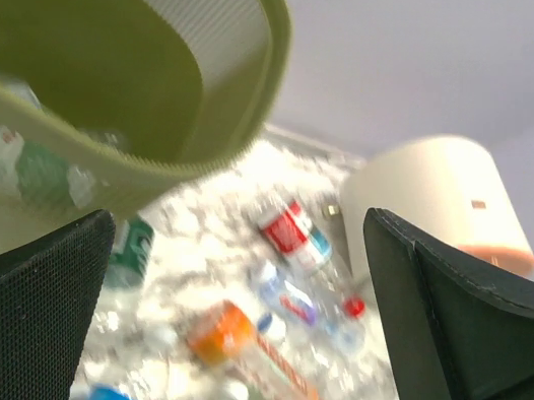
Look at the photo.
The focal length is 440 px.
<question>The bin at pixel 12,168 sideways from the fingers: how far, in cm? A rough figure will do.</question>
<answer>left 11 cm</answer>
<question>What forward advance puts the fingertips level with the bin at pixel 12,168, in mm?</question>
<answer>51 mm</answer>
